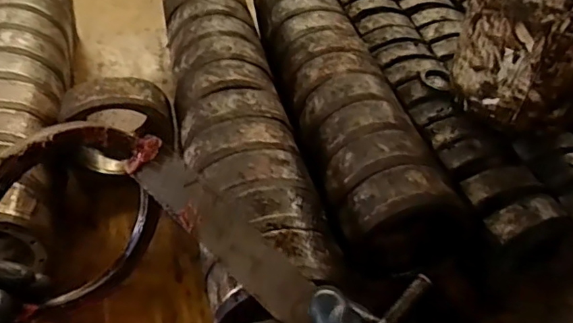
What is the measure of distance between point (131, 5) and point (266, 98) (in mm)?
895

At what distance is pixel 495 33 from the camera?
92.8 cm

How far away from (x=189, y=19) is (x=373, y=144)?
587mm

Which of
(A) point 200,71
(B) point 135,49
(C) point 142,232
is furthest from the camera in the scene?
(B) point 135,49

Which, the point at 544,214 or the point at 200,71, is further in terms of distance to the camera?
the point at 200,71

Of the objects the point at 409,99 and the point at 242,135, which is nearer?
the point at 242,135

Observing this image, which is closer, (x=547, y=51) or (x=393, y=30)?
(x=547, y=51)

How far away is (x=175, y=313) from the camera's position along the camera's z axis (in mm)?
978

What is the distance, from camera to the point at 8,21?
1.21 m

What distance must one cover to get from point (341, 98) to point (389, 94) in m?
0.11

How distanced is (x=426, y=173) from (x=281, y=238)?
0.29m

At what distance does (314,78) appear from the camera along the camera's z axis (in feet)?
3.63

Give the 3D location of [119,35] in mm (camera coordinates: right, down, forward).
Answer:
(-503, -383, 1612)

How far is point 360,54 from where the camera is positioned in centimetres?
115.3

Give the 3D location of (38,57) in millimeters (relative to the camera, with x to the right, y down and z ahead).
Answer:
(-530, -224, 1155)

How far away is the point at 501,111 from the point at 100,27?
1.21 metres

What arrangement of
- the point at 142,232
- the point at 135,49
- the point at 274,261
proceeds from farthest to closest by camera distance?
the point at 135,49 > the point at 142,232 > the point at 274,261

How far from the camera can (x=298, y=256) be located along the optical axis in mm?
781

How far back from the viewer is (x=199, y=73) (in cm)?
110.1

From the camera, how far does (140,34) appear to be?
1.61 metres

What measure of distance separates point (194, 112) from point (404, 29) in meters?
0.60

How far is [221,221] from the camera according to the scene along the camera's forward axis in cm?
39.4

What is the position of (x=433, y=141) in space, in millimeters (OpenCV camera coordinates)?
(304, -41, 1061)
